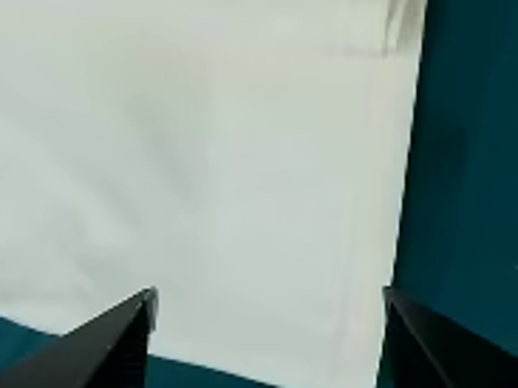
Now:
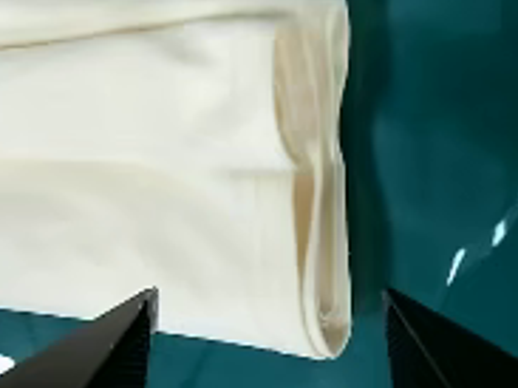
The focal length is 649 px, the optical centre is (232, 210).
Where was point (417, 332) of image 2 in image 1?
on the gripper
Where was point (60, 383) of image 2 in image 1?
on the gripper
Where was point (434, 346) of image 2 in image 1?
on the gripper
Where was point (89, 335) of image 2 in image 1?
on the gripper
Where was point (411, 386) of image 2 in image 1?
on the gripper
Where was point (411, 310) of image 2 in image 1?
on the gripper
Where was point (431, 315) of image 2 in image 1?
on the gripper
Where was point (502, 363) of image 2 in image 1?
on the gripper
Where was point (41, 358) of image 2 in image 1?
on the gripper
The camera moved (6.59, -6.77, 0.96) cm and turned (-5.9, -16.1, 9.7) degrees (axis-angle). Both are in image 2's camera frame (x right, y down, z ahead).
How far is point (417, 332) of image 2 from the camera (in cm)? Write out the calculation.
In image 1: it moves with the camera, so can't triangulate
Estimated depth: about 14.3 cm
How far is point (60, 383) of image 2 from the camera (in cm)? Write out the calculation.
In image 1: it moves with the camera, so can't triangulate
Estimated depth: about 11.6 cm
